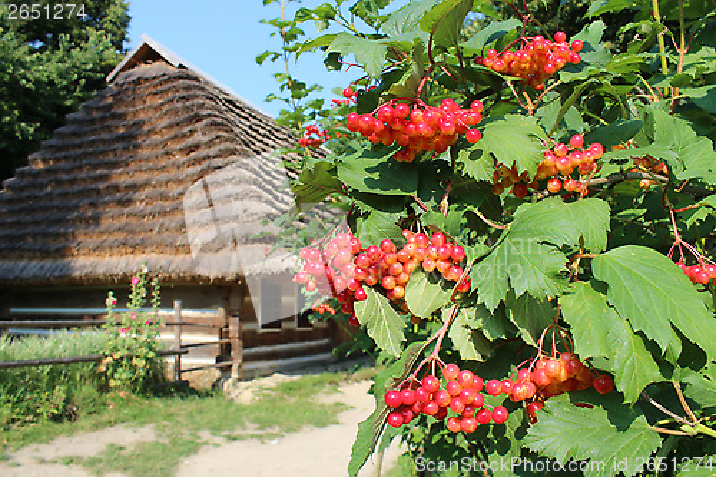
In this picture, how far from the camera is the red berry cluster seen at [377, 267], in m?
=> Depth: 0.499 metres.
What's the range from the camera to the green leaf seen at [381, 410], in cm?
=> The depth is 50.3 centimetres.
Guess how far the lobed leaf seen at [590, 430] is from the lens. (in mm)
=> I'd say 488 millimetres.
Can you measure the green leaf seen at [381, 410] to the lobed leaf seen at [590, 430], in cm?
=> 15.4 centimetres
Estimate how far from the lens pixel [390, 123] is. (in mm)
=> I'd say 471 millimetres.
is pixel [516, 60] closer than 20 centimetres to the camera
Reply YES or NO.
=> NO.
